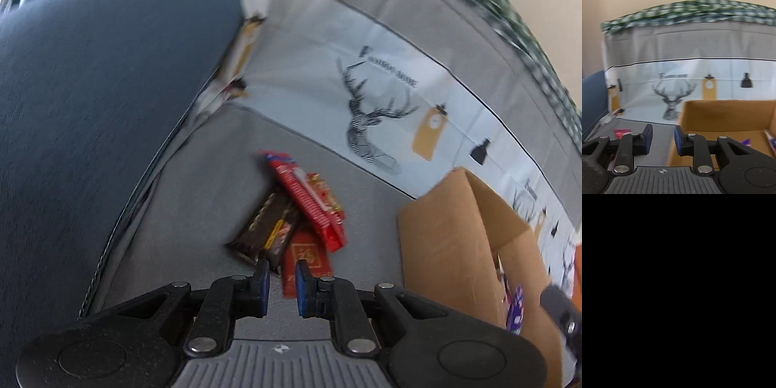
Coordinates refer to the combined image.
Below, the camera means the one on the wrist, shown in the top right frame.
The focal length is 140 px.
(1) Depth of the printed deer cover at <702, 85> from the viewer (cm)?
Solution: 58.9 cm.
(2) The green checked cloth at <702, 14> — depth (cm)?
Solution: 53.7 cm.
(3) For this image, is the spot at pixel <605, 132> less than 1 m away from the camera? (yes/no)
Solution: Yes.
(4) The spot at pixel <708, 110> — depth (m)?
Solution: 0.377 m.
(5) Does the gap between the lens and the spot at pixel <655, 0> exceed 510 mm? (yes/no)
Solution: Yes.
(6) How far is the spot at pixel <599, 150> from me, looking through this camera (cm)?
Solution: 6.7 cm.
